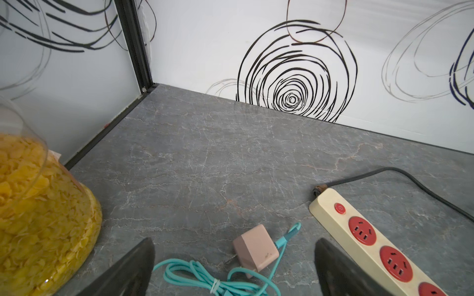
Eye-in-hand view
Operator: Operator check: the pink charger block left or right of TCP?
Robot: From the hand's current position, the pink charger block is to the right.
Operator: how far forward must the claw go to be level with the pink charger block
Robot: Projected onto the approach axis, the distance from the fingertips to the pink charger block comes to 6.6 cm.
Operator: What's the image-vertical offset of the pink charger block from the gripper's line in the wrist camera?
Robot: The gripper's vertical error to the pink charger block, expressed in its own frame, is 10.3 cm down.
